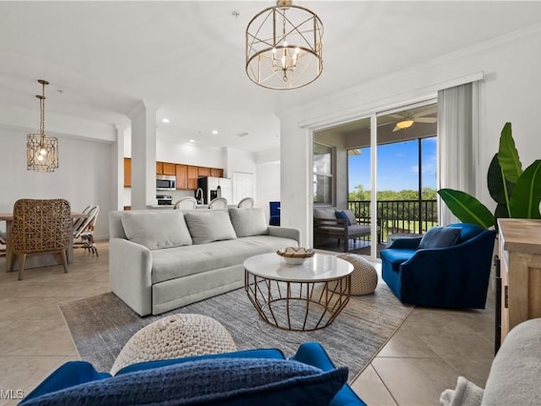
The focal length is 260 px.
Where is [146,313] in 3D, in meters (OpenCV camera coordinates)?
(-1.01, 0.89, 2.05)

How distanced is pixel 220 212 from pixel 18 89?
3822 mm

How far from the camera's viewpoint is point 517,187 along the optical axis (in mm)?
2080

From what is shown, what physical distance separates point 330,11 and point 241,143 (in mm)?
5518

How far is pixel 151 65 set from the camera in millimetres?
3311

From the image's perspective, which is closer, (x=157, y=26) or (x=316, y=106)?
(x=157, y=26)

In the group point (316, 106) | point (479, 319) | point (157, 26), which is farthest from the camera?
point (316, 106)

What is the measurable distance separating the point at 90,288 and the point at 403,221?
17.3 ft

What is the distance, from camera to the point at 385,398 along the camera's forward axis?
1270 mm

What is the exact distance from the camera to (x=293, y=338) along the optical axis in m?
1.76

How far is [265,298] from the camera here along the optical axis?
2482mm

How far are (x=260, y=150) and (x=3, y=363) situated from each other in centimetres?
787

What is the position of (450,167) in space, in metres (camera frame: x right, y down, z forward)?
(2.17, -0.43, 3.17)

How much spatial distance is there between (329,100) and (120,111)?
400cm

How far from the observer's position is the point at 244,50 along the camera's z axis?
3037mm

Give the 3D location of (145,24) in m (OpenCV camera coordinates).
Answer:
(-1.27, -1.80, 2.56)

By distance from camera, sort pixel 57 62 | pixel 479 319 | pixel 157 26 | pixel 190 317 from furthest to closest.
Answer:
pixel 57 62, pixel 157 26, pixel 479 319, pixel 190 317

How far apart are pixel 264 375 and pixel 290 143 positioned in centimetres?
486

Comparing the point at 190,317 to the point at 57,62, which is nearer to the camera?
the point at 190,317

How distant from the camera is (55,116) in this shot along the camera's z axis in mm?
5033

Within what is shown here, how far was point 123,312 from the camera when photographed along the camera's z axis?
2150mm

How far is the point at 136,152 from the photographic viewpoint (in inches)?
186

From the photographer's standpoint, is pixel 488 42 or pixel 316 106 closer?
pixel 488 42
